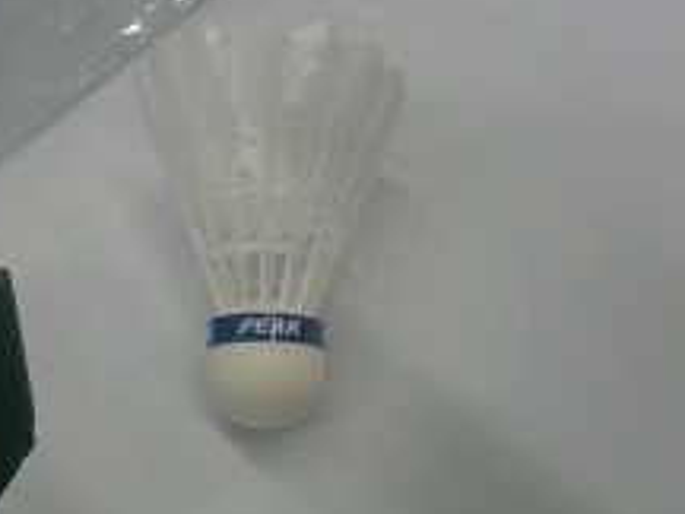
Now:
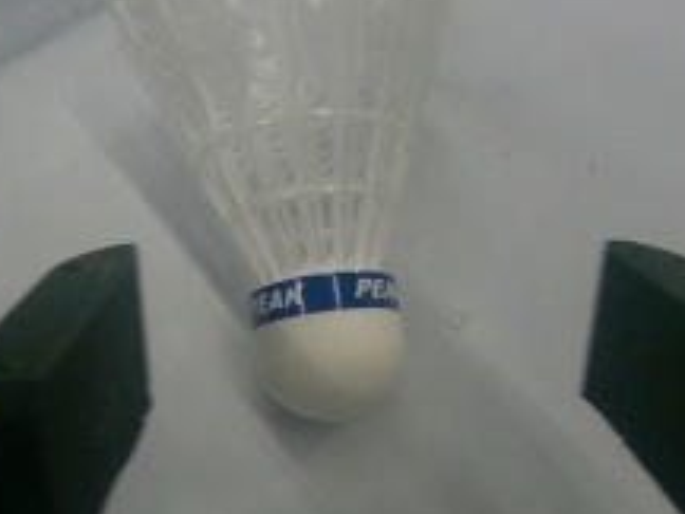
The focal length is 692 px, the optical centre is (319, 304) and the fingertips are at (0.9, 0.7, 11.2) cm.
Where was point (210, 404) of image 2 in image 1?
[168, 416]
